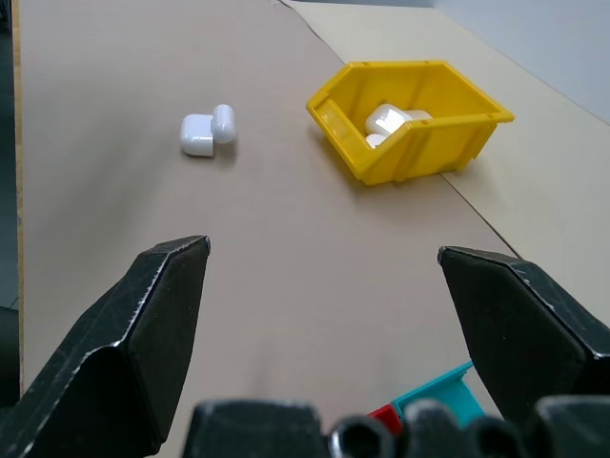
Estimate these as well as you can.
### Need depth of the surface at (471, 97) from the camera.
38.1 cm.

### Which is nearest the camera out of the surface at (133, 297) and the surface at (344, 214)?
The surface at (133, 297).

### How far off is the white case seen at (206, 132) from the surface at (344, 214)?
14.2 cm.

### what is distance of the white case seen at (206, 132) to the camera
33.5 cm.

